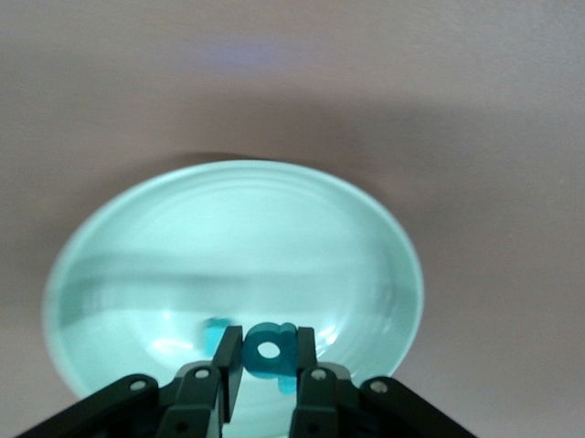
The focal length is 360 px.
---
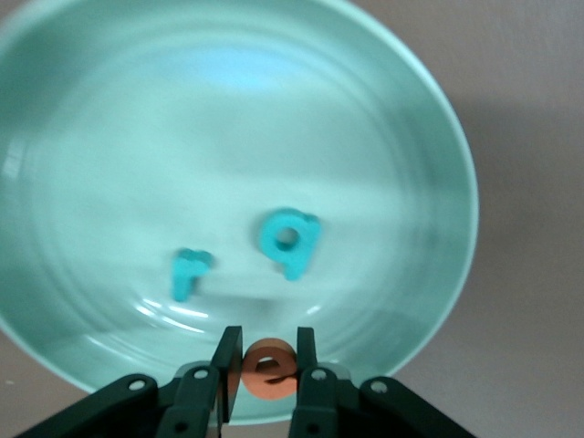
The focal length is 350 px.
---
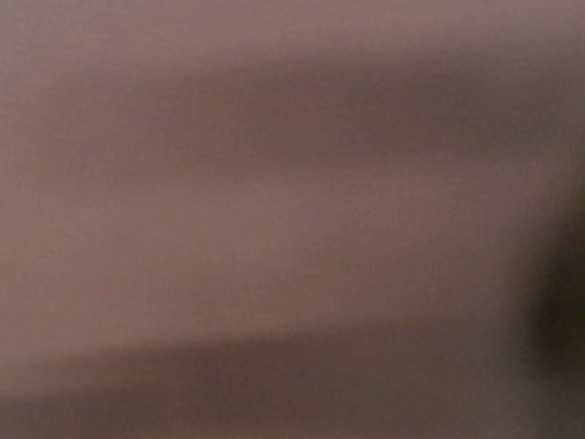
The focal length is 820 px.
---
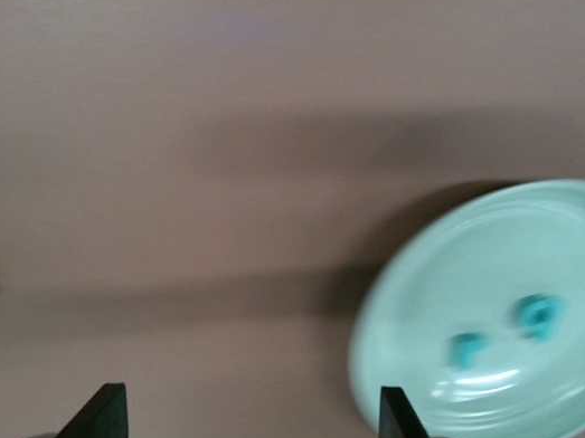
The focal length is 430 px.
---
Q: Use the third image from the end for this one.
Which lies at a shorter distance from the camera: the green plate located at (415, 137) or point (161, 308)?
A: The green plate located at (415, 137).
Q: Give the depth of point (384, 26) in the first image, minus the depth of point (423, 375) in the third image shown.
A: -8.4 cm.
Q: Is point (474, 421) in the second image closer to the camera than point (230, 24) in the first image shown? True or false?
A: False.
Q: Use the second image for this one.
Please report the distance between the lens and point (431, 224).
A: 14.8 cm.
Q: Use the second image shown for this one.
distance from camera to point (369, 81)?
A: 12.3 cm.
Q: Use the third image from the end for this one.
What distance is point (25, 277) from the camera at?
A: 14.9 cm.
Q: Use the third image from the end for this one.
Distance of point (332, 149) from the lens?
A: 14.2 cm.
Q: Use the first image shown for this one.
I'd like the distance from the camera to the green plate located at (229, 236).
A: 18.9 cm.
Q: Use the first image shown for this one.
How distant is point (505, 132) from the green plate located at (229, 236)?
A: 16.0 cm.
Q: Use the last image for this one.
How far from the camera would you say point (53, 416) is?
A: 27.6 cm.
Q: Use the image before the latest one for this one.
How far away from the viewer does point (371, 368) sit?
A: 24.1 cm.
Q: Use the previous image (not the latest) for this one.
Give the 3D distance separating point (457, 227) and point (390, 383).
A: 5.1 cm.
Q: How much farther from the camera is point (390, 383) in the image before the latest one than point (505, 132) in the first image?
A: 5.3 cm.
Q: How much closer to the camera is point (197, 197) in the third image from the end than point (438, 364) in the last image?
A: 13.4 cm.
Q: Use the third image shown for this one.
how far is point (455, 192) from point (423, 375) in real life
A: 5.6 cm.
